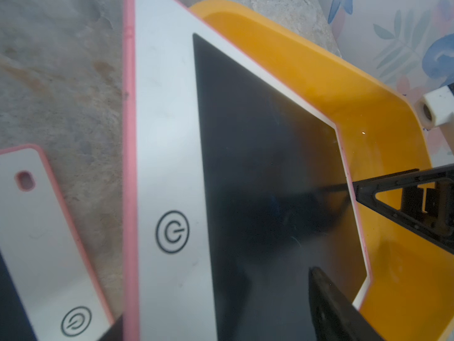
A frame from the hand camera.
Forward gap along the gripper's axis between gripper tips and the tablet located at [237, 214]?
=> 0.009 m.
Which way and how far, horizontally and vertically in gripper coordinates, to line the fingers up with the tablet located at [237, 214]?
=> Left: 0.002 m; up: 0.026 m.
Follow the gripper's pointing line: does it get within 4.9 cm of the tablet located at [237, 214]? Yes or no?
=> Yes.
